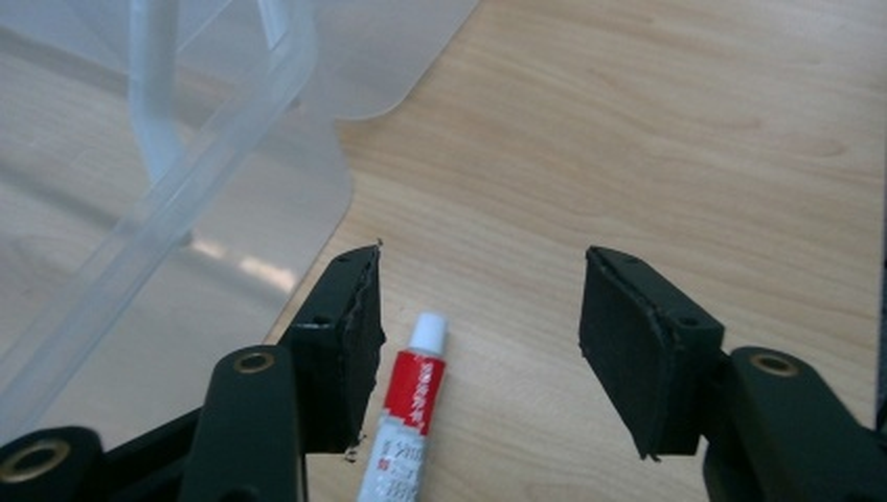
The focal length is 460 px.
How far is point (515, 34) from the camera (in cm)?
29.1
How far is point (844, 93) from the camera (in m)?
0.263
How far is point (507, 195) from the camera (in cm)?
23.9
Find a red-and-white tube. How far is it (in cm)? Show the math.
Position in the image: (392, 475)
Endpoints: (385, 404), (430, 416)
Span in the image = sqrt((430 - 385)^2 + (416 - 404)^2) = 47 px
Real span: about 1.8 cm
Depth = focal length * real span / span in the image = 460 * 1.8 / 47 = 17.6 cm
